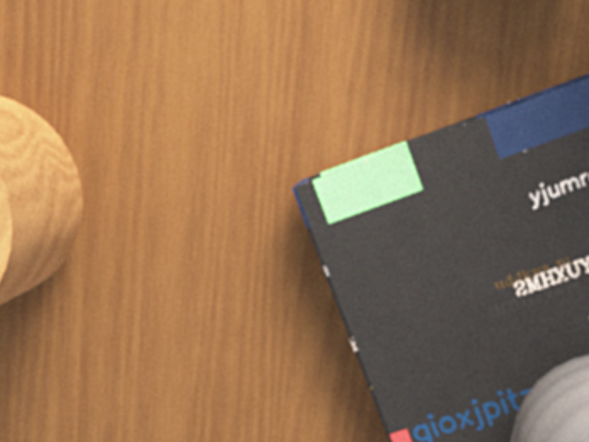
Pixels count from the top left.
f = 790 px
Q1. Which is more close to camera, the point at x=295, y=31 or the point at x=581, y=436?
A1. The point at x=581, y=436.

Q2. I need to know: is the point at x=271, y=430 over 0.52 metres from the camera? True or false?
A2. False.

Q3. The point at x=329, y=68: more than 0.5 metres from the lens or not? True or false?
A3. False.

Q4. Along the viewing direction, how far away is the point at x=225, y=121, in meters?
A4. 0.207 metres.

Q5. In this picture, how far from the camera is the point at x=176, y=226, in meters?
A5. 0.213 metres.

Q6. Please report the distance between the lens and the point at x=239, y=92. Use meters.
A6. 0.205 metres.

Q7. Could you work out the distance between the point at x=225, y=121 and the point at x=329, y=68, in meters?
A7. 0.030 metres.

